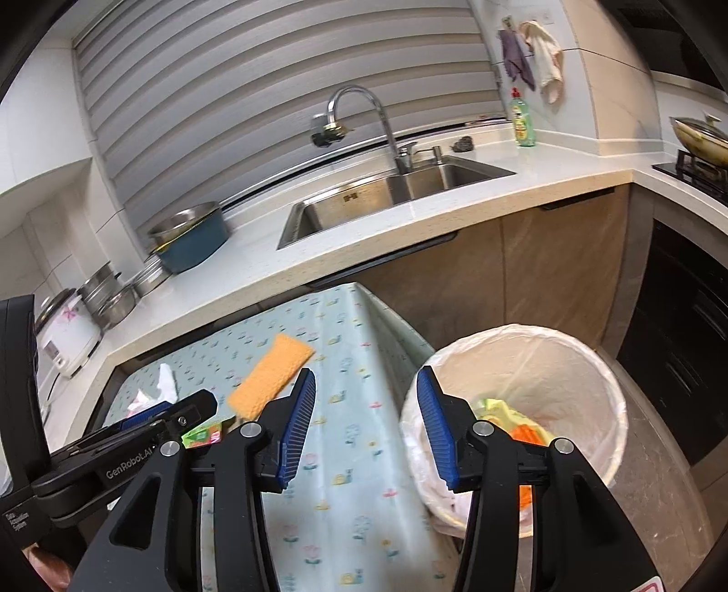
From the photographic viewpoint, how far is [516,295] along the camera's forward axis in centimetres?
60.8

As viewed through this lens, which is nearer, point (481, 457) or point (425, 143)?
point (481, 457)

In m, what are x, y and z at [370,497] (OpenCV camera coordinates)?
(0.004, 0.161, 0.201)

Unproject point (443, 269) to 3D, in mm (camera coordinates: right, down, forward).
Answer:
(153, -73, 539)

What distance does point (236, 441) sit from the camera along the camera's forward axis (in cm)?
7.0

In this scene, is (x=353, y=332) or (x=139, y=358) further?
(x=139, y=358)

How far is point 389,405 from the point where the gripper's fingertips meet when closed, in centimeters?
16.8

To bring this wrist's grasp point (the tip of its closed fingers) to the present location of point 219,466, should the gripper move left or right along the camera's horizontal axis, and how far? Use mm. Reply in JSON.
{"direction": "left", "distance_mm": 41}

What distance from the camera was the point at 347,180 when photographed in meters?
0.925

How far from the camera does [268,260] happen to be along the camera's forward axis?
0.541m

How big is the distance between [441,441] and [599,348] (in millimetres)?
1211

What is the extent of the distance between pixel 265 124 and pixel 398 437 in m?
1.023

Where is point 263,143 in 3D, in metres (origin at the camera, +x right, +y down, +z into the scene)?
(-0.368, -0.585, 0.844)

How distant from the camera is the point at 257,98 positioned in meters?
0.737

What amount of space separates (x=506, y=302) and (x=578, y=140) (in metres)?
0.618

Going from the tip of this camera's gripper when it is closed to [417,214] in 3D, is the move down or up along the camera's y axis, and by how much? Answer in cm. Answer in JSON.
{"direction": "up", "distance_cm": 19.9}

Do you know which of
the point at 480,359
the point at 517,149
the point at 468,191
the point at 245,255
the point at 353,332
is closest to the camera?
the point at 480,359

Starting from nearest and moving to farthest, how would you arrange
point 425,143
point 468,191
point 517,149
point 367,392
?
point 367,392
point 468,191
point 517,149
point 425,143

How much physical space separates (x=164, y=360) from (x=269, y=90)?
2.990 feet

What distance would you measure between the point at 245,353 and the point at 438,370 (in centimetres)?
30.2

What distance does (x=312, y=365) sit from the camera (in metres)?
0.357

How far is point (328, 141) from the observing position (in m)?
0.631

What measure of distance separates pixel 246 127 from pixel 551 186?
959mm

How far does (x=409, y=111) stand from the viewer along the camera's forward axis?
85.8 centimetres

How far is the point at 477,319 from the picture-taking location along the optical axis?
2.066ft

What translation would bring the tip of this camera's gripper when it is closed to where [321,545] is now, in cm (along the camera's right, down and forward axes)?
(-3.8, 16.4, 4.2)

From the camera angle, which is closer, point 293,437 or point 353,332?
point 293,437
